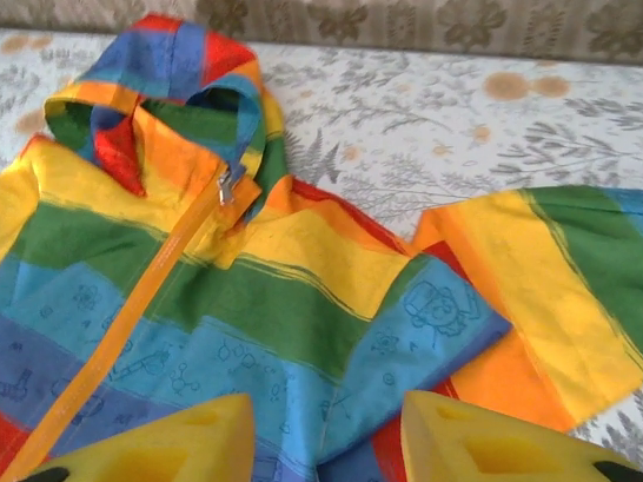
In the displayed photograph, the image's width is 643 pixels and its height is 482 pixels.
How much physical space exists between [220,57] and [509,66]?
0.284 m

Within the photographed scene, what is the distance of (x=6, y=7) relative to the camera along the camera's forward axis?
63.2cm

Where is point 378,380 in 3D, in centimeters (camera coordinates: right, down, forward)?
(3.5, 8.5, 28.2)

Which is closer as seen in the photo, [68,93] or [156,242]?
[156,242]

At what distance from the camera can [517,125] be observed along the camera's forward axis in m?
0.407

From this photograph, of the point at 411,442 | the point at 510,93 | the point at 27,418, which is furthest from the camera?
the point at 510,93

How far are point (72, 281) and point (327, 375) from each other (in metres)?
0.201

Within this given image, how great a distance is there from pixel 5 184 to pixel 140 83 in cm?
16.2

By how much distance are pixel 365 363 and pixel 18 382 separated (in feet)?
0.766

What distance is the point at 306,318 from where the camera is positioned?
11.90 inches

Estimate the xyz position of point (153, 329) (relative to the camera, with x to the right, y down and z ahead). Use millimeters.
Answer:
(-121, 64, 331)

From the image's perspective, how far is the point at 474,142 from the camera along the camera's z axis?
1.326ft

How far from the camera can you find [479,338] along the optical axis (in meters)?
0.291

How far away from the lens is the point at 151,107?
422 millimetres

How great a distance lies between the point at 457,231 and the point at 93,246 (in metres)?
0.278

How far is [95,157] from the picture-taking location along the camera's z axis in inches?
15.42

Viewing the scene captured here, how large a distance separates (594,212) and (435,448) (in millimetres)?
330

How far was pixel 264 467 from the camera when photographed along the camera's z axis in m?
0.271

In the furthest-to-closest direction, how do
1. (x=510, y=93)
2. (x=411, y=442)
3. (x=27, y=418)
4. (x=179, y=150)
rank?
(x=510, y=93) > (x=179, y=150) > (x=27, y=418) > (x=411, y=442)

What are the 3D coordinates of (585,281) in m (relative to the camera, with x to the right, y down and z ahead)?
(0.185, 0.028, 0.319)

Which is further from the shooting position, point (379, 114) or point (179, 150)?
point (379, 114)

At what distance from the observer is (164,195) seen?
0.359 meters

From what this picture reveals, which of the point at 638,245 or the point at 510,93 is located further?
the point at 510,93
